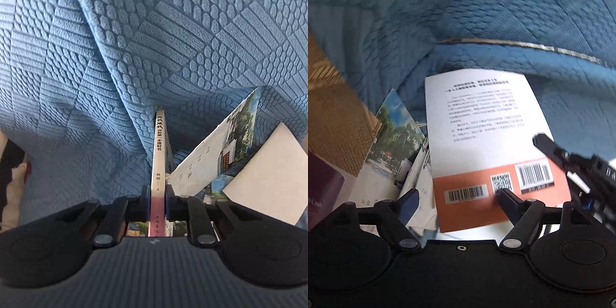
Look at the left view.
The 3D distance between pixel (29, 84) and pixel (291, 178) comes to 19.2 inches.
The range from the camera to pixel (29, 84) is 8.6 inches.
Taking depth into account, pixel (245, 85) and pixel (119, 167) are 10.9 inches apart.
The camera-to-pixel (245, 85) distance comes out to 7.5 inches.
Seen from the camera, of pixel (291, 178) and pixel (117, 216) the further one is pixel (291, 178).
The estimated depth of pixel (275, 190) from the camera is 10.3 inches.
